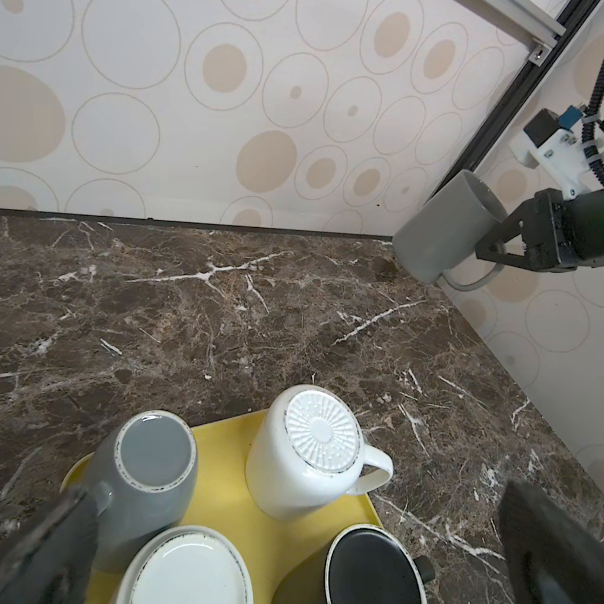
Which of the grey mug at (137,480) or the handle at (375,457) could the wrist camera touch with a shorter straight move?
the grey mug
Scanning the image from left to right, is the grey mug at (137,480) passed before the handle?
yes
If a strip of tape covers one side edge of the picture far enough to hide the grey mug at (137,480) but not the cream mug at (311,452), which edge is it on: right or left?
left
